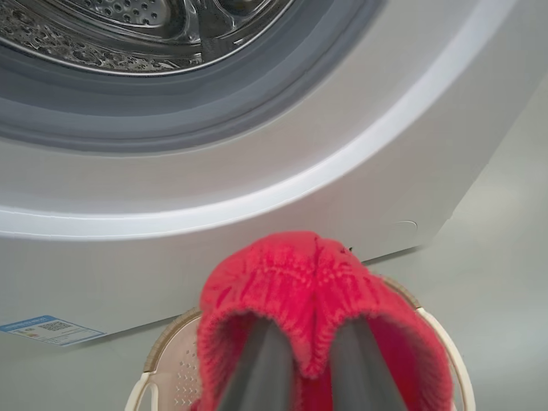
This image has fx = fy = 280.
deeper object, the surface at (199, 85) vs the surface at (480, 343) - the surface at (480, 343)
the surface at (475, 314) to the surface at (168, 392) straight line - 482 mm
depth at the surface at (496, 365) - 388 mm
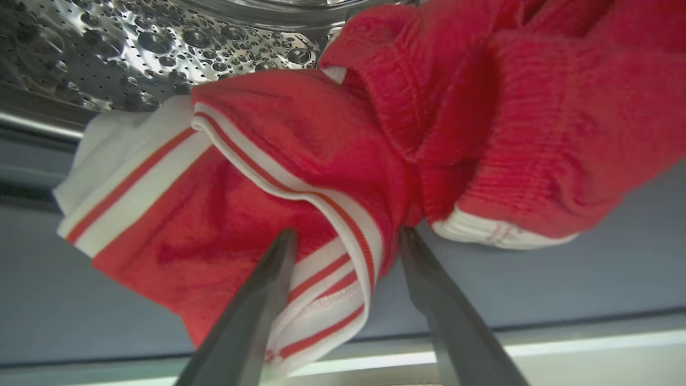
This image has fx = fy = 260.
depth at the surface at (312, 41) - 304 mm
